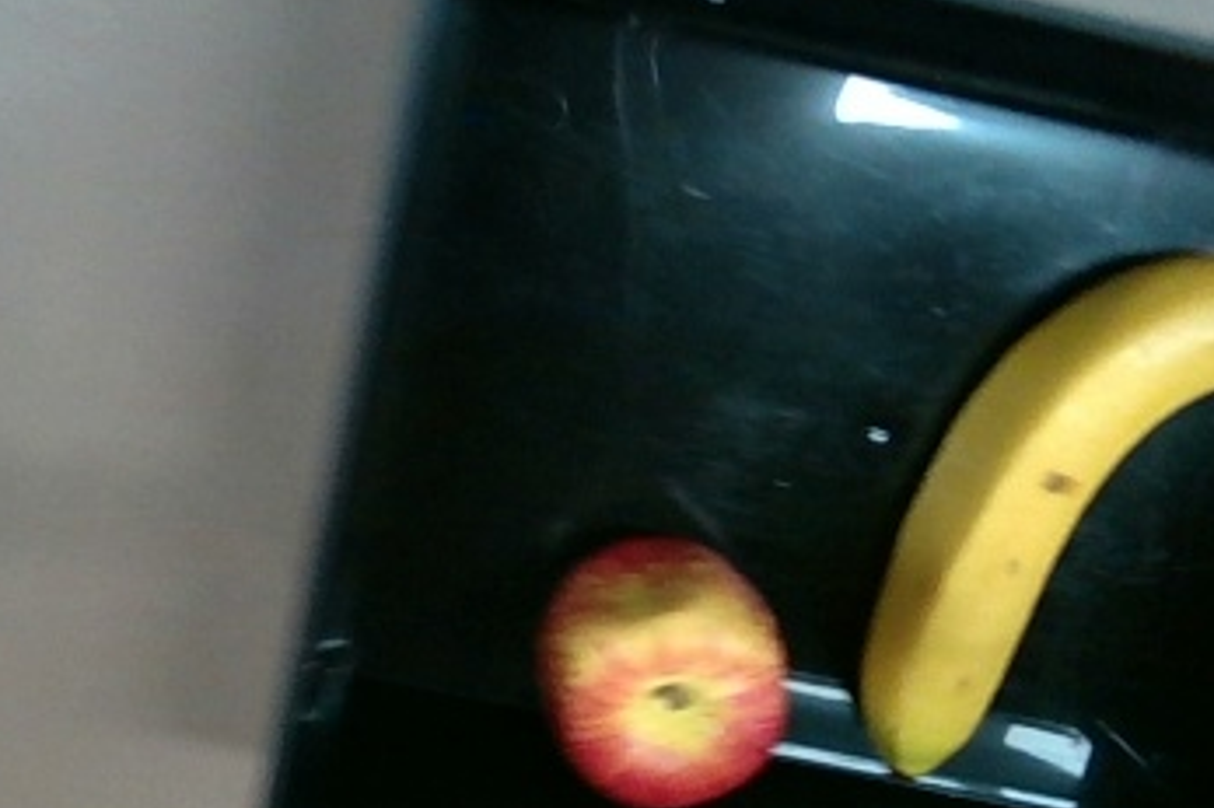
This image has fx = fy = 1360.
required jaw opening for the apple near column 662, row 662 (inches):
2.6
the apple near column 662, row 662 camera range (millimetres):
372
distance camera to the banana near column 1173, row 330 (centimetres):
36.9
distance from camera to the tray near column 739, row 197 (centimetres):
40.0
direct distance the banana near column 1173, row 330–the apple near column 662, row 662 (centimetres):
16.7
